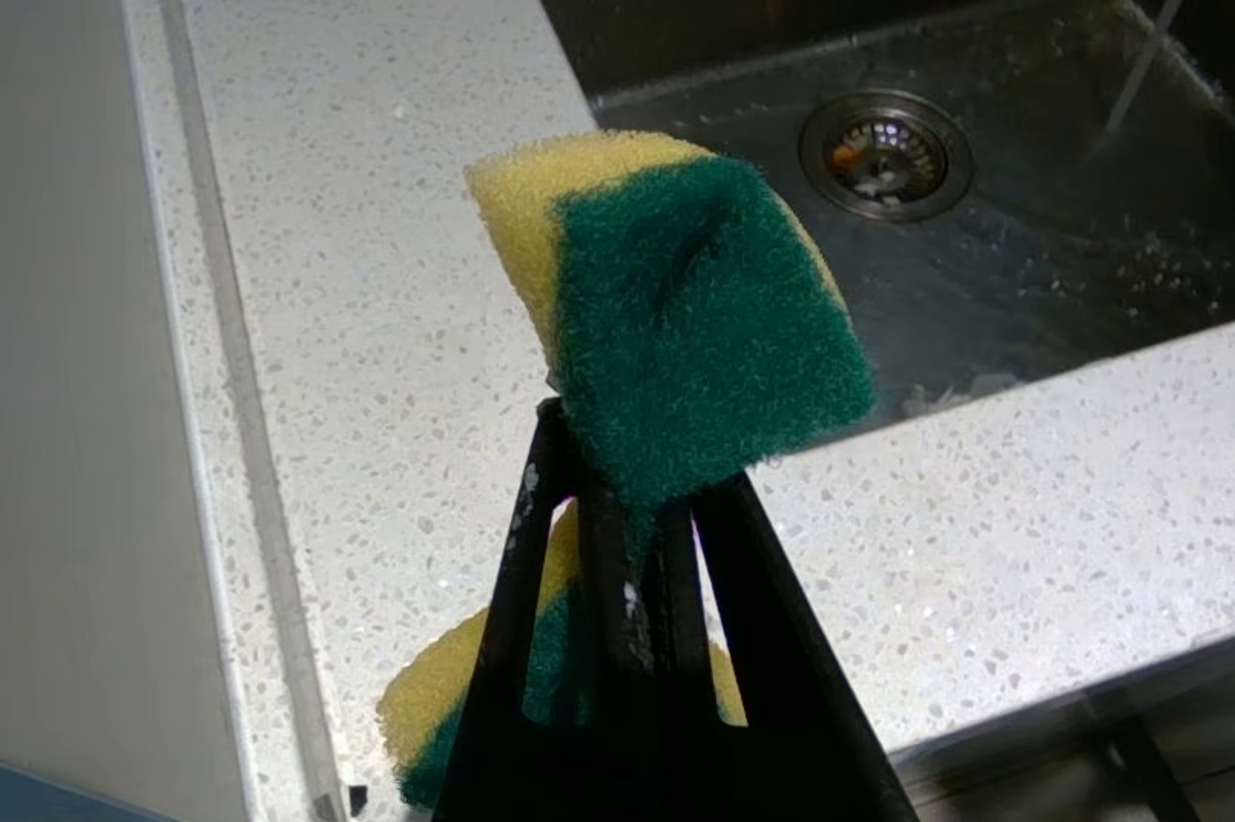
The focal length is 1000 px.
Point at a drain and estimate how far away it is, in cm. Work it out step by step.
Position in the image: (885, 157)
Opposite edges: (800, 155), (970, 155)
Span in the image = 970 - 800 = 170 px
Actual span: about 11.6 cm
Depth = focal length * actual span / span in the image = 1000 * 11.6 / 170 = 68.2 cm
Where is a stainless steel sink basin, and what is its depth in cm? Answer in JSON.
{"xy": [885, 42], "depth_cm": 71.6}
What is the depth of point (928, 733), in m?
0.29
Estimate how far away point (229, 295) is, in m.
0.35
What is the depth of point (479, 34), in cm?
43.3
